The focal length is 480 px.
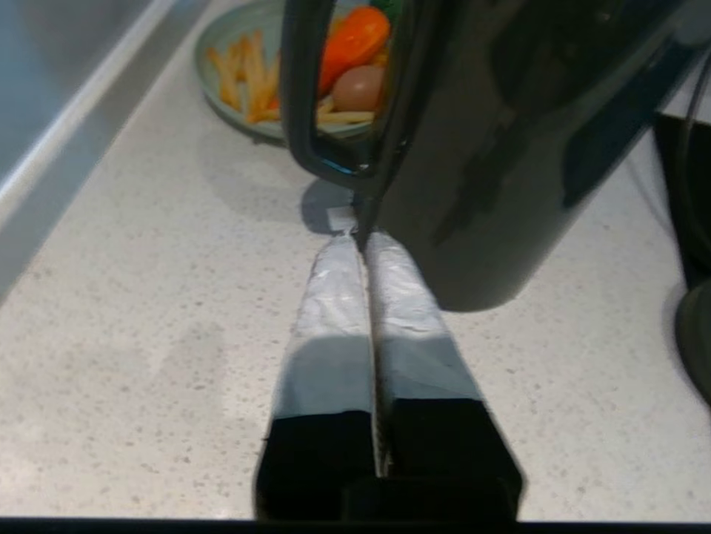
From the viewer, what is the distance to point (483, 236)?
0.28 meters

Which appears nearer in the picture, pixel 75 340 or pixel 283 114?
pixel 283 114

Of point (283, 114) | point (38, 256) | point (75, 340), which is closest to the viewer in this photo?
point (283, 114)

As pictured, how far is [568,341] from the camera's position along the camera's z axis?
13.28 inches

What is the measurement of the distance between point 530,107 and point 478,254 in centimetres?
9.9

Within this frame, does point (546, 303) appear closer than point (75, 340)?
No

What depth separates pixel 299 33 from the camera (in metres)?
0.21

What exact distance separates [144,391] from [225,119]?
9.78 inches

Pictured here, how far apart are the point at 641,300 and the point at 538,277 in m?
0.08

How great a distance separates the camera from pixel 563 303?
355 mm

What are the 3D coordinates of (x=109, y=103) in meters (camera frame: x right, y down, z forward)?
(-0.195, -0.130, 0.369)

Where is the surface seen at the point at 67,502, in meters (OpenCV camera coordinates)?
(-0.152, 0.124, 0.239)

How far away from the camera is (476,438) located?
0.08m

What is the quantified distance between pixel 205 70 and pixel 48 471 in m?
0.34

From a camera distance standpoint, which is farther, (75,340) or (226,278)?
(226,278)

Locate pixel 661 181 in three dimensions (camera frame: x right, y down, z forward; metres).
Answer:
(0.267, -0.075, 0.441)

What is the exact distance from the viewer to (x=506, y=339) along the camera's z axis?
0.33 metres

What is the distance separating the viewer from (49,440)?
9.99 inches

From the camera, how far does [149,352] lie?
291 millimetres

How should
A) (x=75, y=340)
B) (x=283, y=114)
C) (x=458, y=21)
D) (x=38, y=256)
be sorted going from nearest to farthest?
(x=458, y=21) → (x=283, y=114) → (x=75, y=340) → (x=38, y=256)

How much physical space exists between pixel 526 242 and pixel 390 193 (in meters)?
0.08

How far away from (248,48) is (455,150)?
0.29m

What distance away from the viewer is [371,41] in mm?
436
